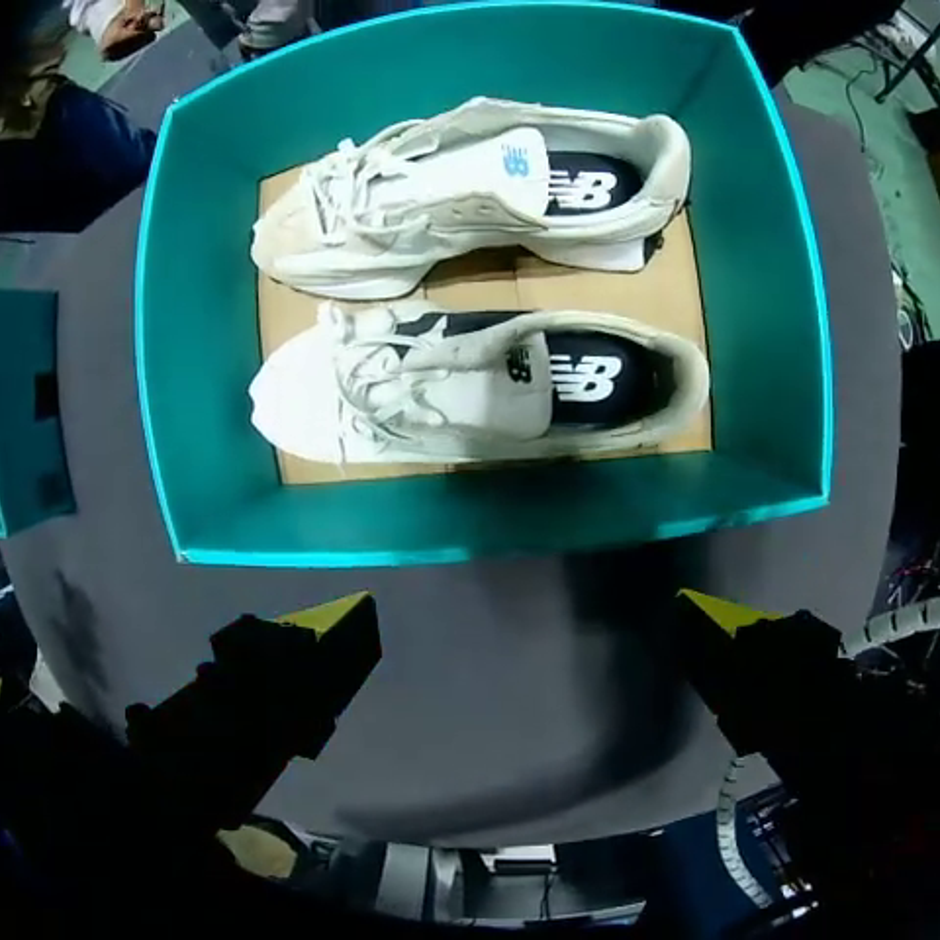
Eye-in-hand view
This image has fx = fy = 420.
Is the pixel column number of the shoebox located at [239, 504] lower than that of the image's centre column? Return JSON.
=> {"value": "yes"}
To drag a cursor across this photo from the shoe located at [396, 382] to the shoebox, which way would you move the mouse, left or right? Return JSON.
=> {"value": "left"}
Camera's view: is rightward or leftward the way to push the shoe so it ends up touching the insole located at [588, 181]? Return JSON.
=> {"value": "rightward"}
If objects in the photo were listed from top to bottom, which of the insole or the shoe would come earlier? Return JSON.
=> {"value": "the insole"}
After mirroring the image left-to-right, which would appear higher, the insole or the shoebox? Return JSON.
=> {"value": "the insole"}
